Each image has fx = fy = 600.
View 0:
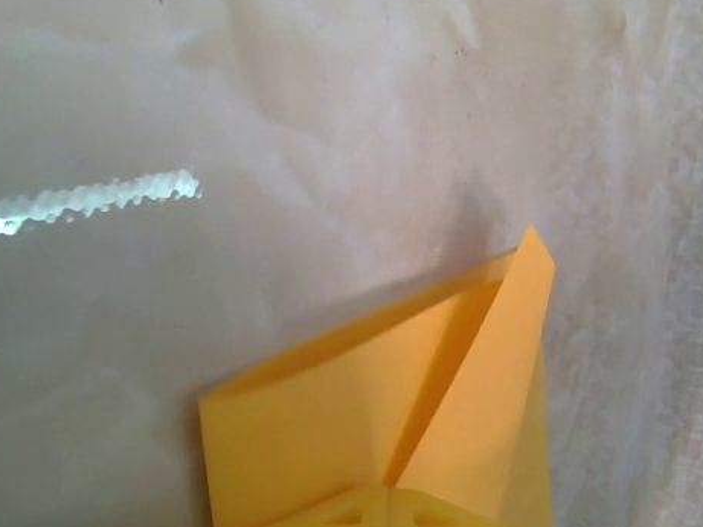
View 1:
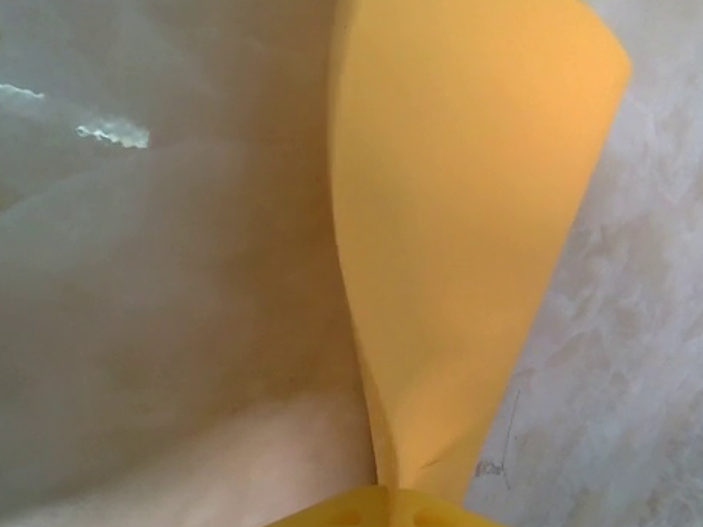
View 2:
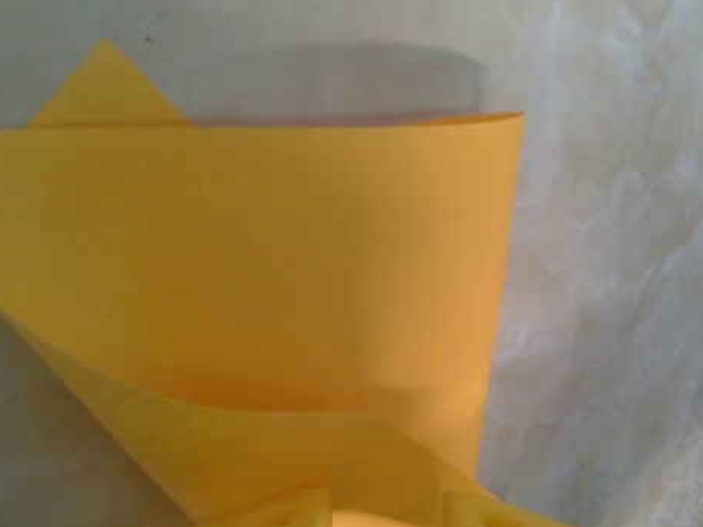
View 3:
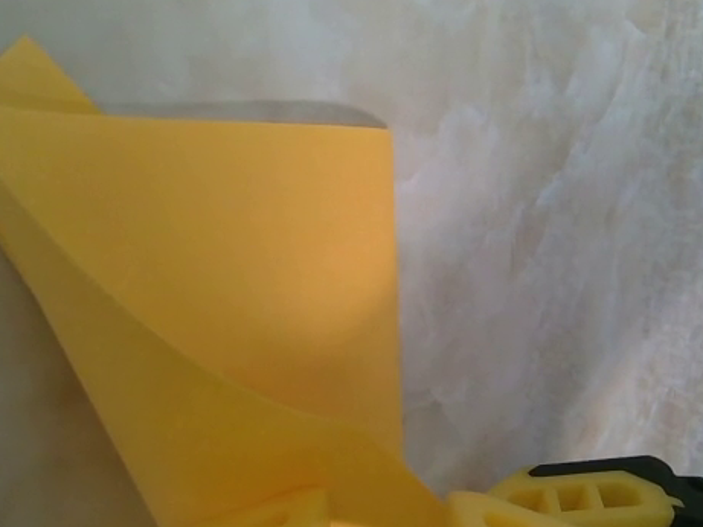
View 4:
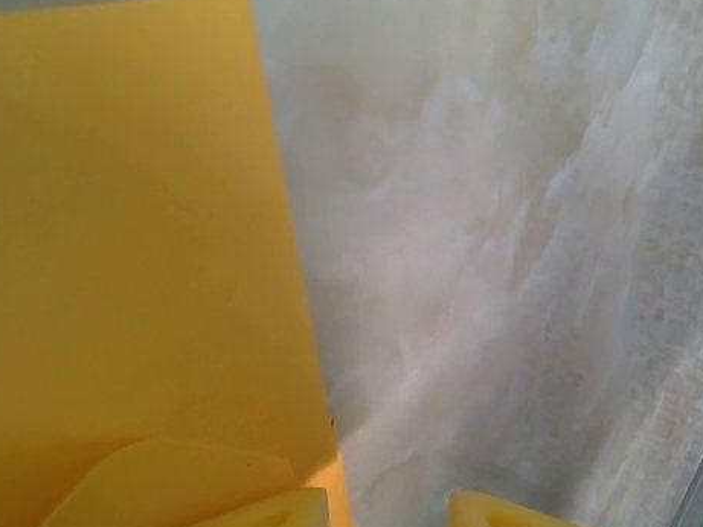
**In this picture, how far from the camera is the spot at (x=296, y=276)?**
approx. 8.6 cm

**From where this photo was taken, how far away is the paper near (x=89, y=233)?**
approx. 6.4 cm

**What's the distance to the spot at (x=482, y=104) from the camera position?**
approx. 11.5 cm

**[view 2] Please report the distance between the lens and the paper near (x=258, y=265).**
approx. 8.5 cm

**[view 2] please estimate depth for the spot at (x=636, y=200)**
approx. 16.6 cm

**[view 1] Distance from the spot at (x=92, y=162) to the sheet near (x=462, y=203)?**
approx. 6.7 cm

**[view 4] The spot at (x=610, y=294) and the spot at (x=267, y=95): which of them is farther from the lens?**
the spot at (x=610, y=294)

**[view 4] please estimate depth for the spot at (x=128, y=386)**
approx. 7.0 cm

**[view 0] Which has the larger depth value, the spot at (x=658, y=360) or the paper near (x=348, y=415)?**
the spot at (x=658, y=360)

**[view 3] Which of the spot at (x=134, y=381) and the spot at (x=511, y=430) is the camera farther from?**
the spot at (x=511, y=430)

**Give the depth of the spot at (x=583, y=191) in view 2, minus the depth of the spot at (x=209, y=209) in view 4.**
7.1 cm

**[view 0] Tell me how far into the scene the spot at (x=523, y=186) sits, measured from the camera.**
approx. 13.3 cm

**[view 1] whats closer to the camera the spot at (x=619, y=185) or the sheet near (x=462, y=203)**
the sheet near (x=462, y=203)

